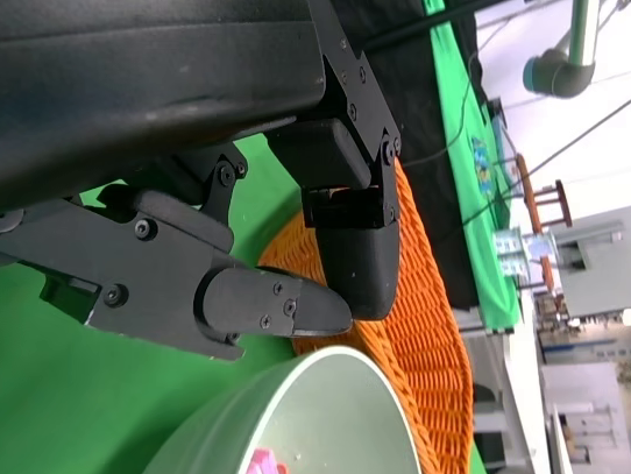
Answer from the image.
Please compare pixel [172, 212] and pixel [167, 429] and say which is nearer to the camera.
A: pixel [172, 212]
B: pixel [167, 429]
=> A
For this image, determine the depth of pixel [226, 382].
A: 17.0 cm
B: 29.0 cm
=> B
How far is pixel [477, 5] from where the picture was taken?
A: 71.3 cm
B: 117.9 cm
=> A
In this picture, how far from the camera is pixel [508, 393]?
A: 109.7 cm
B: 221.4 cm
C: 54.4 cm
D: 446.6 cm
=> A
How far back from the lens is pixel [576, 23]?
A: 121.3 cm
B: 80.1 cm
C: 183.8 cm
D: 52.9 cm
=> A
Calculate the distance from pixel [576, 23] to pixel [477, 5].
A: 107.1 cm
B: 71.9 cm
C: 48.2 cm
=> B
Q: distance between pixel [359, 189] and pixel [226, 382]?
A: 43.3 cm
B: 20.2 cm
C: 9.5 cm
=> B
